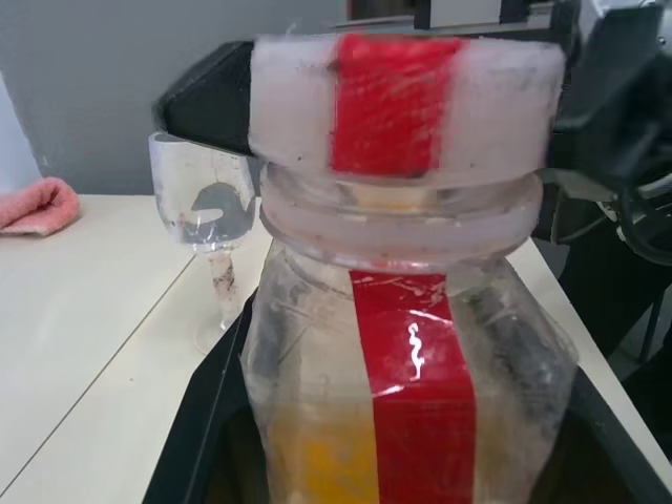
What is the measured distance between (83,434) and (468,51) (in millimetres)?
322

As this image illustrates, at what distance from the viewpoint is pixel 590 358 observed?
1.000 ft

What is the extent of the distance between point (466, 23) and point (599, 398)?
10.4 cm

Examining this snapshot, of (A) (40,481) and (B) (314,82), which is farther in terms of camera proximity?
(A) (40,481)

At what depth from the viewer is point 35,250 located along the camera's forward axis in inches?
19.80

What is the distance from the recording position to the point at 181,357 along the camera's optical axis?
1.087 ft

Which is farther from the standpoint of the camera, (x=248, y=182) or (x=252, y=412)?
(x=248, y=182)

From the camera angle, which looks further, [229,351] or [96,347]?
[96,347]

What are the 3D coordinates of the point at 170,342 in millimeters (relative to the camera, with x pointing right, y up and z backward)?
(-139, -75, -346)

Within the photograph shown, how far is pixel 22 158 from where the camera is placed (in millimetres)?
686

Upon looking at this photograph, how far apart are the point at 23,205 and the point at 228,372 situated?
62.6 cm

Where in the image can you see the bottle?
(410, 348)

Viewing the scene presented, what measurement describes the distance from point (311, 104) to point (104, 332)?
371 mm

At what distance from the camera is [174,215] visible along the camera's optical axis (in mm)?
277

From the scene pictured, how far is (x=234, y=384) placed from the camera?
0.06 meters

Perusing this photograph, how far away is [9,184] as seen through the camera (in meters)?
0.67

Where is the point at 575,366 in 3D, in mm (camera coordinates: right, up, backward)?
(39, -18, -67)

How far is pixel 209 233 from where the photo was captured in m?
0.29
